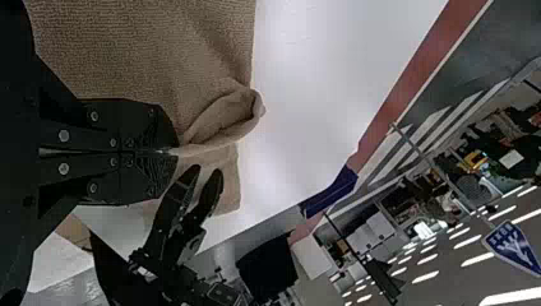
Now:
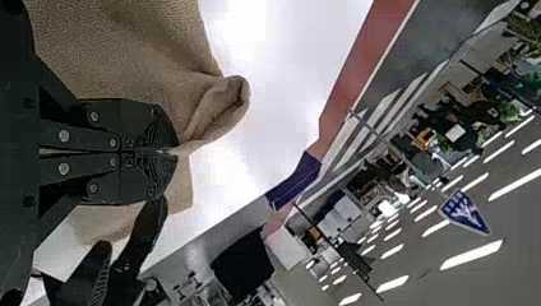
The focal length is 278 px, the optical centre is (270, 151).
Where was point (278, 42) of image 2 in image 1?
[332, 69]
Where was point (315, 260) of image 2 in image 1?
[341, 274]
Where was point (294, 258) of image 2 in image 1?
[318, 268]
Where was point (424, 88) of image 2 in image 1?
[477, 107]
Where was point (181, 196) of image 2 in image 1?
[230, 199]
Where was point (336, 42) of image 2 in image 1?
[387, 68]
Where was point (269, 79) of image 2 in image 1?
[320, 100]
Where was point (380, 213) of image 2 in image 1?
[416, 235]
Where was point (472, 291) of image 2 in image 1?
out of view
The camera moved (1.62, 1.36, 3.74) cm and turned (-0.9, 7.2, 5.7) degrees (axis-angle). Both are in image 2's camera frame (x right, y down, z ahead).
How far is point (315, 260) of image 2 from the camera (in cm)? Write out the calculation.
Same point in image 1: (341, 274)
Lens distortion: small
Without the rotation = (341, 274) rotated by (0.9, -7.2, -5.7) degrees = (316, 260)
Parallax in x = 316 - 315 = 1 px, too small to triangulate
Depth by eye ≈ 813.9 cm
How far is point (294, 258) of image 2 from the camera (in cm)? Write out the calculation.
Same point in image 1: (318, 268)
Lens distortion: small
Without the rotation = (318, 268) rotated by (0.9, -7.2, -5.7) degrees = (293, 258)
Parallax in x = 293 - 294 = -1 px, too small to triangulate
Depth by eye ≈ 618.6 cm
